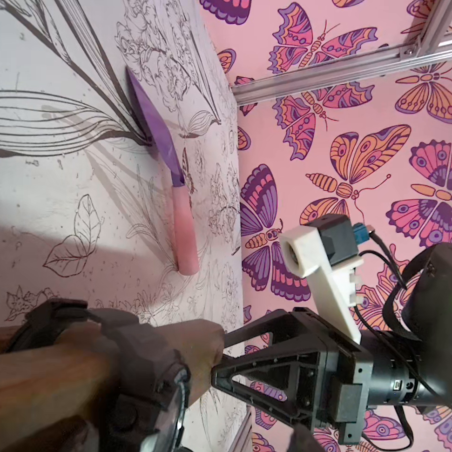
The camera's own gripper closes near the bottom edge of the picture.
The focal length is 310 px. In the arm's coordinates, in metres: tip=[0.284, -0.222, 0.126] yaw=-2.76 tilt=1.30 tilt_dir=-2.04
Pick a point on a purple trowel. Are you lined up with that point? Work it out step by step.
Purple trowel: pixel (165, 151)
Spot straight below the gripper: (163, 438)
Error right in the image: about 0.149 m
Error up in the image: about 0.196 m
Image right, in the arm's axes = (cos(yaw), sin(yaw)) = (cos(-2.76), sin(-2.76)) = (-0.928, -0.372)
Image up, in the arm's axes = (-sin(yaw), cos(yaw)) = (0.372, -0.928)
Move = error right * image right + error up * image up = 0.149 * (-0.928, -0.372) + 0.196 * (0.372, -0.928) = (-0.065, -0.237) m
Target = tip + move = (0.284, -0.222) + (-0.065, -0.237) = (0.219, -0.459) m
Length of the move = sqrt((-0.065)^2 + (-0.237)^2) = 0.246 m
Lined up (within 0.02 m)? 0.246 >= 0.02, so no
